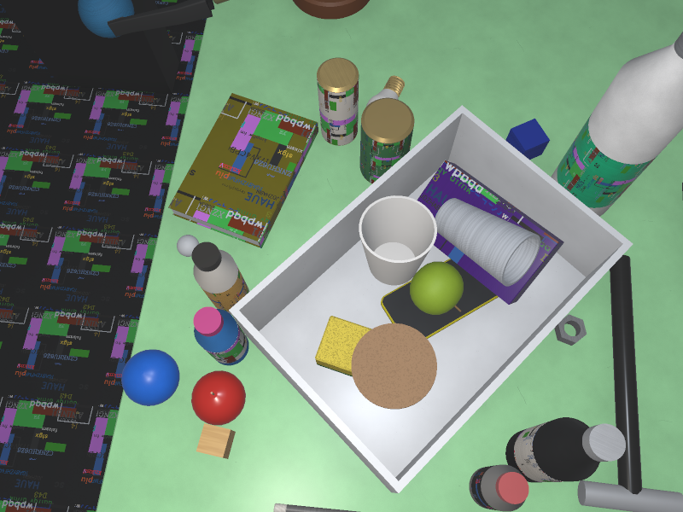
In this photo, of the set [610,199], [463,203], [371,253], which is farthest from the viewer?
[610,199]

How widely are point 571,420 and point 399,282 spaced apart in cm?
24.9

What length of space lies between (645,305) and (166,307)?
2.042 feet

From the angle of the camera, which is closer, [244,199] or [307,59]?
[244,199]

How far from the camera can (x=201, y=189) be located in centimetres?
82.9

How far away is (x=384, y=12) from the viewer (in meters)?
0.963

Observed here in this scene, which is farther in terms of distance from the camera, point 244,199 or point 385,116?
point 244,199

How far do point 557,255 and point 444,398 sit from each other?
247 millimetres

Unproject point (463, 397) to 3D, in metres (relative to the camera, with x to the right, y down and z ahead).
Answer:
(0.149, 0.173, 0.746)

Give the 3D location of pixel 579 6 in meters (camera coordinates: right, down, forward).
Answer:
(0.375, -0.394, 0.962)

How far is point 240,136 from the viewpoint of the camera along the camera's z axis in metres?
0.858

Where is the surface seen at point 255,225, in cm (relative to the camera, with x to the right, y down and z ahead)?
(-11.4, -4.0, 80.9)

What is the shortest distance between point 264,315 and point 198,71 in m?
0.416

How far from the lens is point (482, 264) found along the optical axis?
68.7 cm

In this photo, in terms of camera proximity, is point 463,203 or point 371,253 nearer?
point 371,253

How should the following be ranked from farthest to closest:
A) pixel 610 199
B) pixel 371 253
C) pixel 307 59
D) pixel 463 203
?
pixel 307 59
pixel 610 199
pixel 463 203
pixel 371 253

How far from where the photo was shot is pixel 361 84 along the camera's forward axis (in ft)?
3.002

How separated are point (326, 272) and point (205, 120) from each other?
299mm

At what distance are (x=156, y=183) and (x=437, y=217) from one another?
1366 mm

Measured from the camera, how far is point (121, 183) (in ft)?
6.208

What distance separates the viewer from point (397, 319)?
0.774m

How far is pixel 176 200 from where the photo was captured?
824mm

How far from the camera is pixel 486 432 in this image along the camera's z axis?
73.4cm
